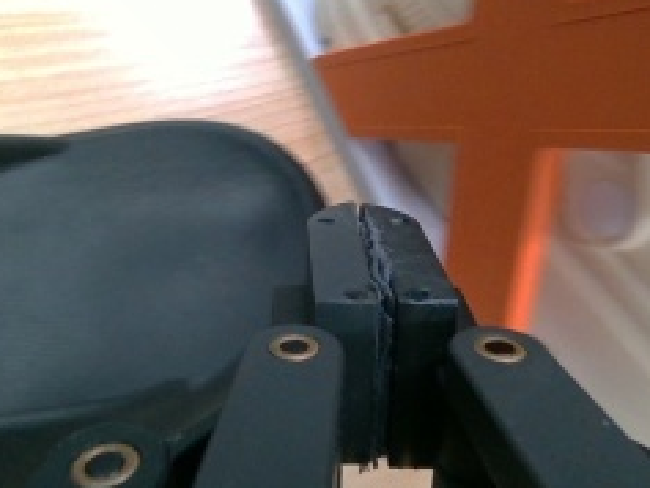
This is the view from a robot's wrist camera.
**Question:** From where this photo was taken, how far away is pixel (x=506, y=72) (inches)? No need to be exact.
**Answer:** It's roughly 6 in from the lens.

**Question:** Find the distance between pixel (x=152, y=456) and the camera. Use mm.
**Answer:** The depth is 59 mm.

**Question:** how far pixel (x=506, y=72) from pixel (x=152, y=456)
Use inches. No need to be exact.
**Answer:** Straight line: 5 in.

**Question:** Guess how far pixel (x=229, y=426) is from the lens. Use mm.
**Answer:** Roughly 61 mm from the viewpoint.

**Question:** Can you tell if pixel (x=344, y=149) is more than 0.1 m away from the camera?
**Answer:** yes

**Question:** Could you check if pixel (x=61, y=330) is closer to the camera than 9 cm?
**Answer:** no

